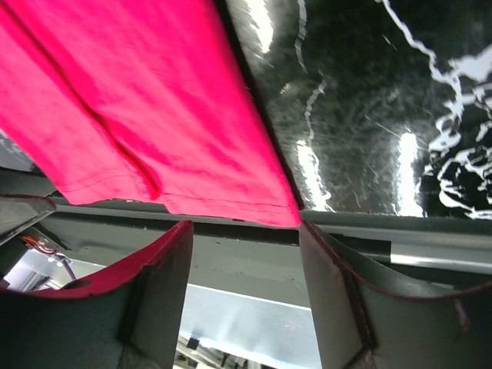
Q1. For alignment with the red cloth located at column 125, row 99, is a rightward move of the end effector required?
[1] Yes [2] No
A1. [2] No

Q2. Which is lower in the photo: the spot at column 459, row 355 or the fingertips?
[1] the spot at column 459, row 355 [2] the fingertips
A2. [1] the spot at column 459, row 355

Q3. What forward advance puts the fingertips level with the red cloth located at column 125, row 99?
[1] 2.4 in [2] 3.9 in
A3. [1] 2.4 in

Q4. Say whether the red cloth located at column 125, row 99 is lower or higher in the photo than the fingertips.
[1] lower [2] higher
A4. [2] higher

